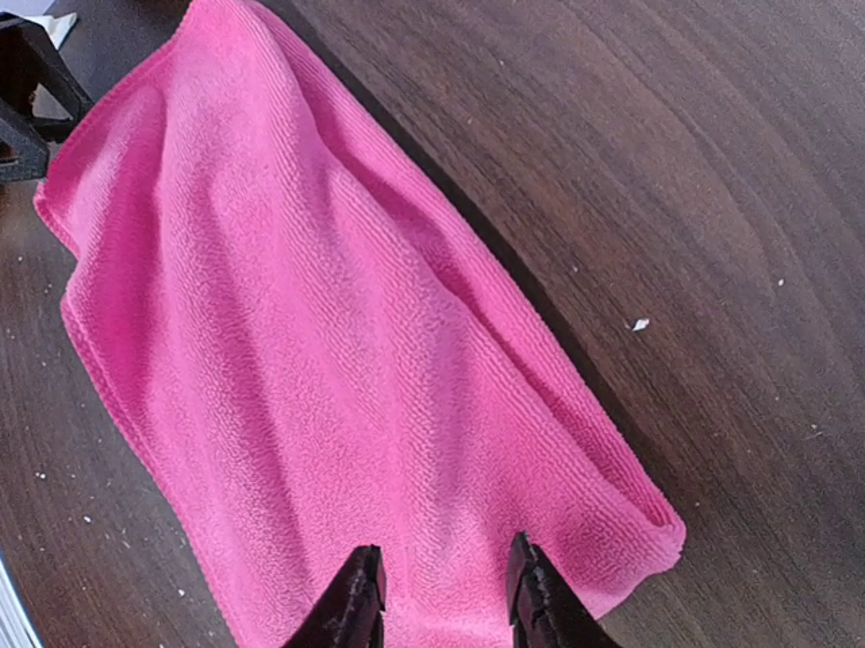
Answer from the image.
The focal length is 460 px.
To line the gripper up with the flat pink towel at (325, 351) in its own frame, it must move 0.025 m up.
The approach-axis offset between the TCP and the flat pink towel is 0.056 m.
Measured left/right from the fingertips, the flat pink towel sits 0.036 m left.
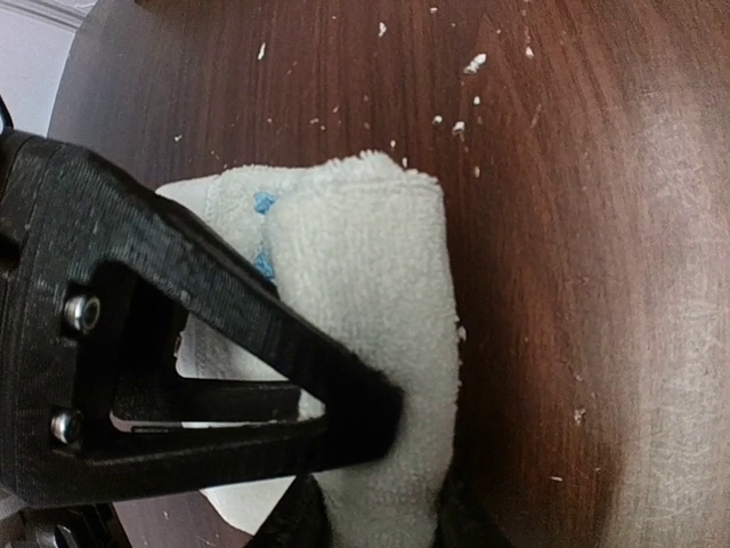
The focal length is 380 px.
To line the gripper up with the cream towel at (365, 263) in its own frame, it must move 0.059 m up.
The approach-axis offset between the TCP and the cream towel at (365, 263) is 0.008 m.
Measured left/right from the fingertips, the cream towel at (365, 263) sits 0.003 m left.
